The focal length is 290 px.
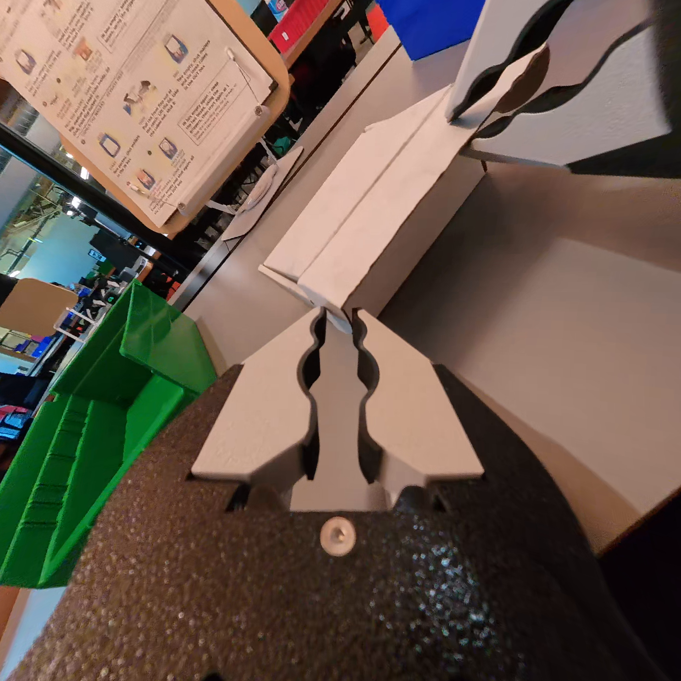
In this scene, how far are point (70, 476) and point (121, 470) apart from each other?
155mm

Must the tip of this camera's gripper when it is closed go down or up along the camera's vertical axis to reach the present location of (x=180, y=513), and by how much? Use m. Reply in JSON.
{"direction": "down", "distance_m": 0.049}

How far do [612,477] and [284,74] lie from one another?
586 mm

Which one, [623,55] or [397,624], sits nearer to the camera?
[397,624]

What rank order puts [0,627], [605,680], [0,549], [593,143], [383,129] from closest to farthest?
1. [605,680]
2. [593,143]
3. [383,129]
4. [0,549]
5. [0,627]

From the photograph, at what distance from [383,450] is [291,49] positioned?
2035 millimetres

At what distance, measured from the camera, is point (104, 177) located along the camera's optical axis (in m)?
0.47

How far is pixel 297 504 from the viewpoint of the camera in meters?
0.18

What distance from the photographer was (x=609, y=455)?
10.1 cm

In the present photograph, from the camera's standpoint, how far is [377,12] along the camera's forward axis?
256.5 cm

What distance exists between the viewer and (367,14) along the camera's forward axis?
8.632ft

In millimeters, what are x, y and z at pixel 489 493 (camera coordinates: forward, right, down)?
(60, 31, 32)

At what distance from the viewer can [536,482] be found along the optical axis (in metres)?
0.06

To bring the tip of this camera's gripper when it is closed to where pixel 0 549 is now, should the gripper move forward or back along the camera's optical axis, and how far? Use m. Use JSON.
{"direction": "forward", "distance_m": 0.092}

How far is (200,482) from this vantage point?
63 mm

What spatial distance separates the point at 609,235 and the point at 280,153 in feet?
11.93

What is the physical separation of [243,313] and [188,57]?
399 millimetres

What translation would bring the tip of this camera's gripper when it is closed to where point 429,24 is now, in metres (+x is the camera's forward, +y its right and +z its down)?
(0.193, 0.108, -0.368)

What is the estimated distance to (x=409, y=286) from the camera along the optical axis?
20.3cm

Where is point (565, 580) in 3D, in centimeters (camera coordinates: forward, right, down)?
(4.8, 3.8, 4.0)

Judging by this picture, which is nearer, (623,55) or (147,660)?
(147,660)

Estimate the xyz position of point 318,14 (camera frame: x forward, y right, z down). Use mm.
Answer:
(1400, -107, -1599)

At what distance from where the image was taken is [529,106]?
104 millimetres

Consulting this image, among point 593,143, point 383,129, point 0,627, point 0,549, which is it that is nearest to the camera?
point 593,143

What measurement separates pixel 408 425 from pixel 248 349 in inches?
10.46

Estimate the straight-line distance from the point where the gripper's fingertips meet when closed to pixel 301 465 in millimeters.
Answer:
94

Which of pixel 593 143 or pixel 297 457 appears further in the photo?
pixel 593 143
